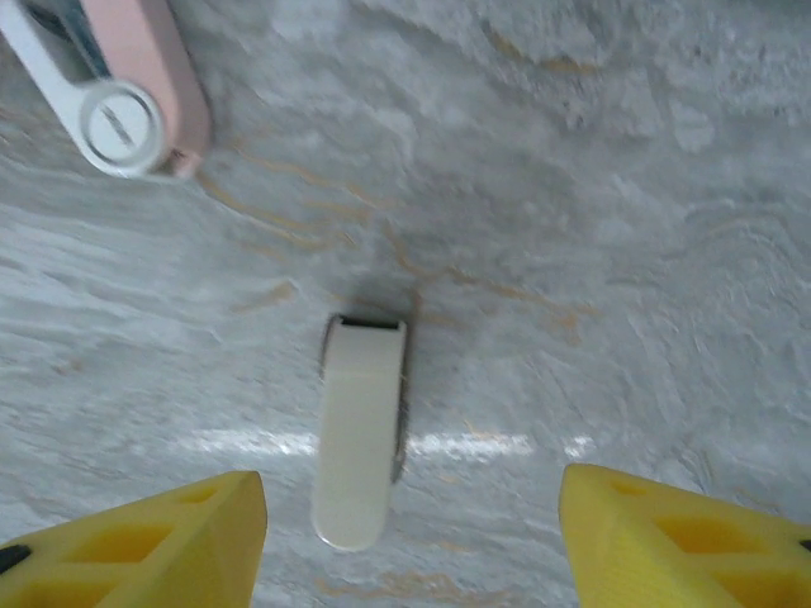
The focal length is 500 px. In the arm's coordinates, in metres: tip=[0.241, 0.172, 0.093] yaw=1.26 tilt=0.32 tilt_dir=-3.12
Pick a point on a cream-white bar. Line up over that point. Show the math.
Cream-white bar: at (361, 430)
Going straight down, the gripper lands at: (435, 374)
Offset right in the image ~ -0.020 m
Offset up in the image ~ -0.007 m
Image right, in the arm's axes = (cos(yaw), sin(yaw)) = (cos(1.26), sin(1.26)) = (0.306, 0.952)
Image up, in the arm's axes = (-sin(yaw), cos(yaw)) = (-0.952, 0.306)
Move = offset right * image right + offset up * image up = -0.020 * (0.306, 0.952) + (-0.007) * (-0.952, 0.306) = (0.001, -0.021) m
Target = tip + move = (0.241, 0.172) + (0.001, -0.021) = (0.242, 0.151) m
Length of the move = sqrt(0.001**2 + (-0.021)**2) = 0.021 m
Lined up before moving (within 0.02 m)? 0.021 >= 0.02, so no
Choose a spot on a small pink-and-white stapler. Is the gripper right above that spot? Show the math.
Small pink-and-white stapler: at (122, 89)
Going straight down, the gripper lands at: (435, 374)
Offset right in the image ~ -0.085 m
Offset up in the image ~ 0.090 m
Image right, in the arm's axes = (cos(yaw), sin(yaw)) = (cos(1.26), sin(1.26)) = (0.306, 0.952)
Image up, in the arm's axes = (-sin(yaw), cos(yaw)) = (-0.952, 0.306)
Move = offset right * image right + offset up * image up = -0.085 * (0.306, 0.952) + 0.090 * (-0.952, 0.306) = (-0.112, -0.053) m
Target = tip + move = (0.241, 0.172) + (-0.112, -0.053) = (0.129, 0.119) m
Length of the move = sqrt((-0.112)**2 + (-0.053)**2) = 0.124 m
Lined up (within 0.02 m)? 0.124 >= 0.02, so no
